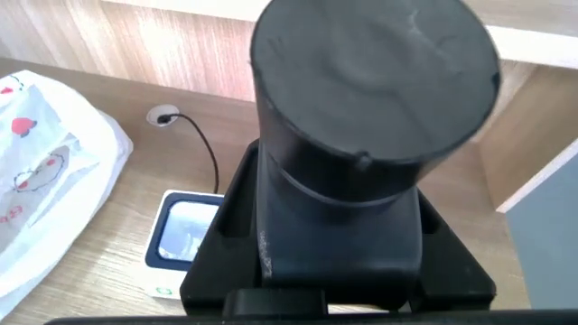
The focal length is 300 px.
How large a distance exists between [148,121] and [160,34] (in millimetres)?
154

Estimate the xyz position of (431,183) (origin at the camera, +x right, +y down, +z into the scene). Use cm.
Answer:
(23.1, 3.6, 47.7)

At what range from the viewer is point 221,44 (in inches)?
19.78

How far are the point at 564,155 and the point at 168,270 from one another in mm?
472

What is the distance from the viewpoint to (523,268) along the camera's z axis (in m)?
0.398

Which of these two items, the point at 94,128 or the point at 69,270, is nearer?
the point at 69,270

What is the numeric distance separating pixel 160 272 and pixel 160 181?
18.0cm

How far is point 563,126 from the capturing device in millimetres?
351

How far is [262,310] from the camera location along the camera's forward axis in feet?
0.202

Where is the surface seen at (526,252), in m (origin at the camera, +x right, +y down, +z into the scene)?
(0.336, 0.129, 0.415)

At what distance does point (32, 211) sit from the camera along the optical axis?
40.9 centimetres

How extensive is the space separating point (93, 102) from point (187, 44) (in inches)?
8.73

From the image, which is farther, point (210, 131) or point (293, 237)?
point (210, 131)

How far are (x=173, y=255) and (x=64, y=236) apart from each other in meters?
0.143

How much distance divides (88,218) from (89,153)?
14.9 centimetres

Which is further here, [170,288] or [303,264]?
[170,288]

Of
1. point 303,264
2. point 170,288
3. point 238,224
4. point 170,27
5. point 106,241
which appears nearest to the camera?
point 303,264

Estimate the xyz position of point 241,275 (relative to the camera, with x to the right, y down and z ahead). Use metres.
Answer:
(-0.012, 0.029, 0.073)

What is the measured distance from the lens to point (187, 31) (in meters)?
0.497

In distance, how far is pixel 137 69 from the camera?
58.6cm

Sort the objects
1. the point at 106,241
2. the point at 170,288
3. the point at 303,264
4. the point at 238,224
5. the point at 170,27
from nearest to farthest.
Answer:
the point at 303,264
the point at 238,224
the point at 170,288
the point at 106,241
the point at 170,27

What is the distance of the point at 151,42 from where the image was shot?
0.531 meters

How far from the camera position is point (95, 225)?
0.401 metres
